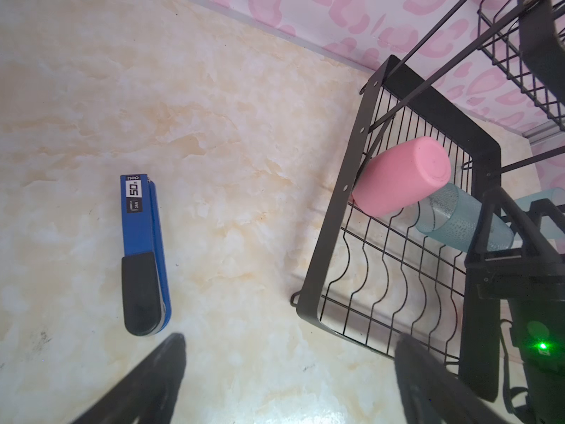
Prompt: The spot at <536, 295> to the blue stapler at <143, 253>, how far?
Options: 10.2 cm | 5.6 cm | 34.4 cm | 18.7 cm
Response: 34.4 cm

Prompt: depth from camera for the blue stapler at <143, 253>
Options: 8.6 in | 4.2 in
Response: 8.6 in

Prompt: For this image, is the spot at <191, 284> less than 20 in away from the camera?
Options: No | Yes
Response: Yes

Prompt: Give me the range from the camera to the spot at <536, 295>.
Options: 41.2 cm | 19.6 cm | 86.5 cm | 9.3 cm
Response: 19.6 cm

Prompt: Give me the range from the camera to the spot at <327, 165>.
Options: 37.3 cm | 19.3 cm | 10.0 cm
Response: 37.3 cm

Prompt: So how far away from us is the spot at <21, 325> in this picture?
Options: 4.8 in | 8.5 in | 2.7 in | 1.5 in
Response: 8.5 in

